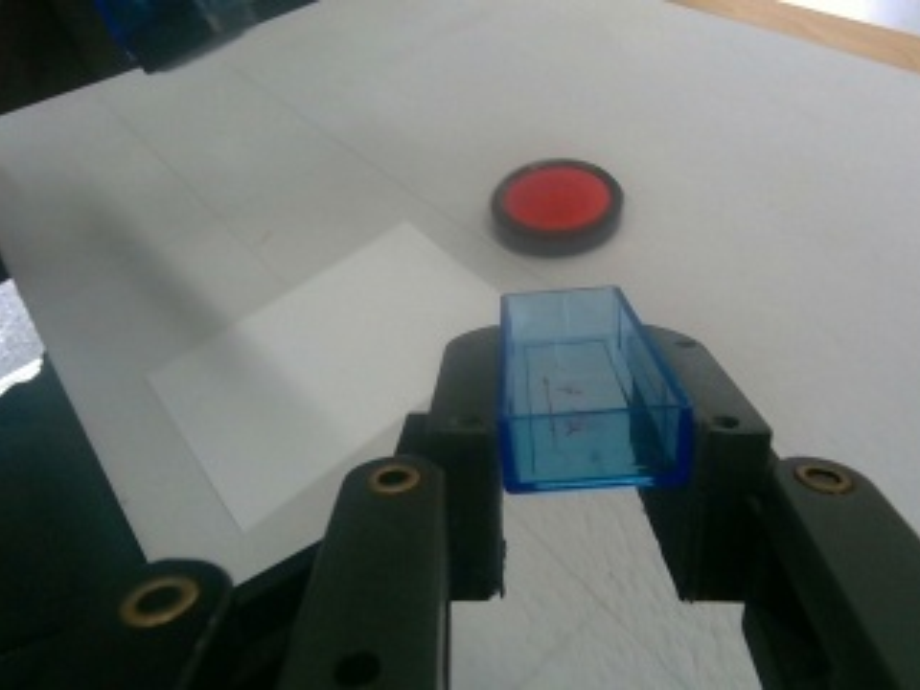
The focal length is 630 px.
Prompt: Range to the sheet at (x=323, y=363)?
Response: About 281 mm

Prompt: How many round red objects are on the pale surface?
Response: Just one

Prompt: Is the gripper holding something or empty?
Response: Holding something

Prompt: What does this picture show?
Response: A black robot gripper holds a clear blue plastic box above a pale surface, with a round red and black object and a white rectangle nearby.

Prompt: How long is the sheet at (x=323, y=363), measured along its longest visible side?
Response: About 147 mm

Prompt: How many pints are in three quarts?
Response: There are six pints in three quarts.

